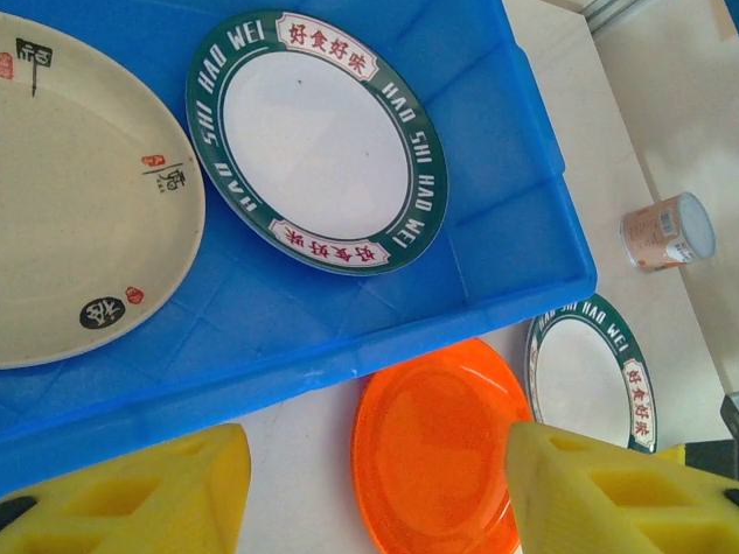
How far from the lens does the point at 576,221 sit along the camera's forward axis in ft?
0.902

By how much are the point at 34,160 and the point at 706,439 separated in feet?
2.124

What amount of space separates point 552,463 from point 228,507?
0.057 m

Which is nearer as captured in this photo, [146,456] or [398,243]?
[146,456]

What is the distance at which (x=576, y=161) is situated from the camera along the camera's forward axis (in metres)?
0.496

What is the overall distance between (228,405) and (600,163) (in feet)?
1.728

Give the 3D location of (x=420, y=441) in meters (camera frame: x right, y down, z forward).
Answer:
(0.032, 0.102, 0.286)

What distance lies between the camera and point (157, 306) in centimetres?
20.0

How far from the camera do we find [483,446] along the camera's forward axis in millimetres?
312

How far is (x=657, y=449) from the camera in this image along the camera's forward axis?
1.458 ft

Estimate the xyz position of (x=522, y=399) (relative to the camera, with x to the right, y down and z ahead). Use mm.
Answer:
(108, 87, 325)

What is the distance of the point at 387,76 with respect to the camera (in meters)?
0.327

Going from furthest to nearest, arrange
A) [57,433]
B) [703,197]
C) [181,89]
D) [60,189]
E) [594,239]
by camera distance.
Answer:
[703,197] > [594,239] > [181,89] > [60,189] > [57,433]

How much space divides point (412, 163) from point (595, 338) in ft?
0.826

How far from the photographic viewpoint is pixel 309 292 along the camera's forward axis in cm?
26.8

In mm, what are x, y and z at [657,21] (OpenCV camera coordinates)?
(378, -336, 595)

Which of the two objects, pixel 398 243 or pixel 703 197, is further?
pixel 703 197

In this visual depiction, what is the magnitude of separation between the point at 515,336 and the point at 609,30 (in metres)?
0.526

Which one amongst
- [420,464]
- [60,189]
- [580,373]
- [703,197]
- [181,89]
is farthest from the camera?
[703,197]

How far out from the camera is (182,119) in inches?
9.82

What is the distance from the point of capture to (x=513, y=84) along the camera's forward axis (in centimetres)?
28.9

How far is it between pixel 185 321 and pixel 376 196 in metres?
0.142

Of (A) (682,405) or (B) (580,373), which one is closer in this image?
(B) (580,373)
